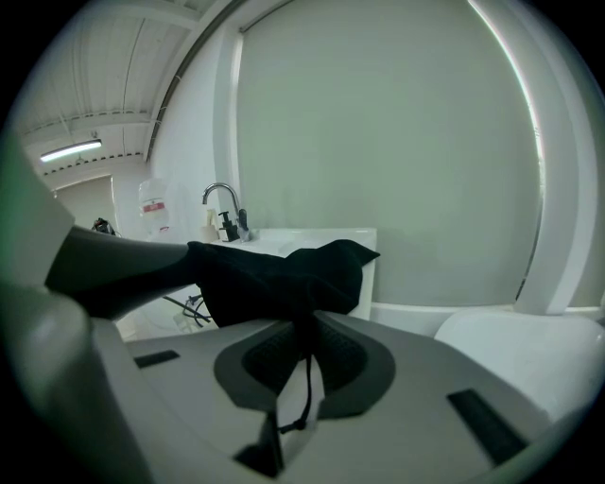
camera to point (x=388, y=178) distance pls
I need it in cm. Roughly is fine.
Around 45 cm.

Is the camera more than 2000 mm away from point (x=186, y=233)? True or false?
false

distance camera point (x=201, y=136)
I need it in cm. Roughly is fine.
Roughly 68 cm.

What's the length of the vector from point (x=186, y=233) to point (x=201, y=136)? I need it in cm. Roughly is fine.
Roughly 92 cm in a straight line.

